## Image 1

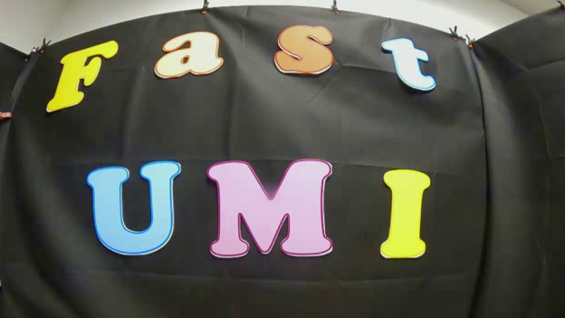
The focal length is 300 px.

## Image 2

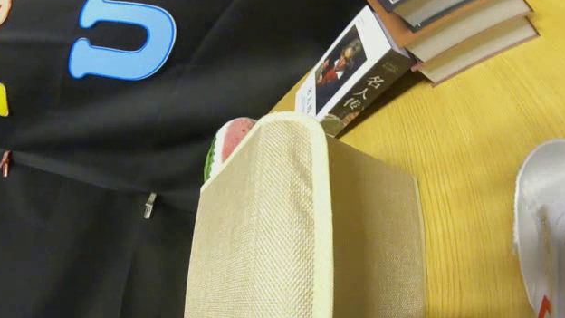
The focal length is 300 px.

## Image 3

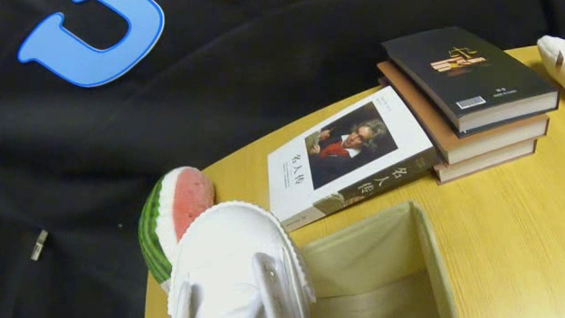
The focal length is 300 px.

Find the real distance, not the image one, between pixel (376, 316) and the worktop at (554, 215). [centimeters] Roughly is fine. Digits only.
28
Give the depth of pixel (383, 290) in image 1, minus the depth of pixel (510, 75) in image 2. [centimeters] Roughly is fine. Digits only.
55
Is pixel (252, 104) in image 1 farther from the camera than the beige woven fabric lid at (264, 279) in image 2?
Yes
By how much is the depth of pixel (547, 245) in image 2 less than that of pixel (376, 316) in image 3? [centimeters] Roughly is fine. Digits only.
15
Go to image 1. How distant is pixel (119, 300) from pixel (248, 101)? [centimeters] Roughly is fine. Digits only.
82
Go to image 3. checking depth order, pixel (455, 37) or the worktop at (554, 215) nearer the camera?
worktop at (554, 215)
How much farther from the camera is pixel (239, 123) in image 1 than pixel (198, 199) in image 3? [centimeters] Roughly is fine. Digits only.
35
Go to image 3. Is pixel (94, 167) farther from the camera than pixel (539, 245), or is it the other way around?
pixel (94, 167)
